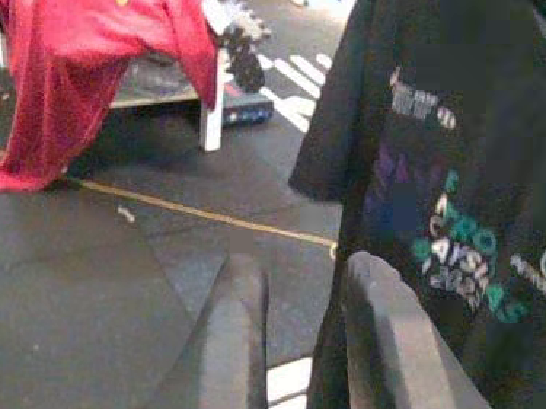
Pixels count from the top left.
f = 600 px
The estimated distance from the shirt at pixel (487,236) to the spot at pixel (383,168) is 11 cm.
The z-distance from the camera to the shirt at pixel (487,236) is 45 cm.
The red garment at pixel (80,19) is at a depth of 125 cm.
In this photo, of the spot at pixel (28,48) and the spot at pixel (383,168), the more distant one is the spot at pixel (28,48).
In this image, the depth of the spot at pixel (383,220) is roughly 54 cm.
